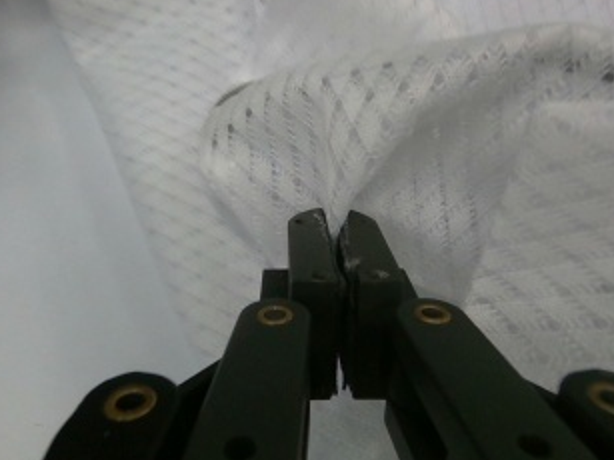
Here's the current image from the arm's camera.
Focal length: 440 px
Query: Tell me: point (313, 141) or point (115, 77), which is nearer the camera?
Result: point (313, 141)
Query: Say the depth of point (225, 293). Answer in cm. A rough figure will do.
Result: I'd say 11 cm.
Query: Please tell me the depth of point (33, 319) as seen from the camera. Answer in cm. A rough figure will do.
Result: The camera is 13 cm from point (33, 319).
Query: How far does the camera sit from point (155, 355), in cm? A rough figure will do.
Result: Around 12 cm.
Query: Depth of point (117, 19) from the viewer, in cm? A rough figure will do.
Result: Maybe 17 cm.
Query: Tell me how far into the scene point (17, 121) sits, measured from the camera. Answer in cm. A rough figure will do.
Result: I'd say 17 cm.
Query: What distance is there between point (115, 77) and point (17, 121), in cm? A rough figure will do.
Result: About 5 cm, straight-line.
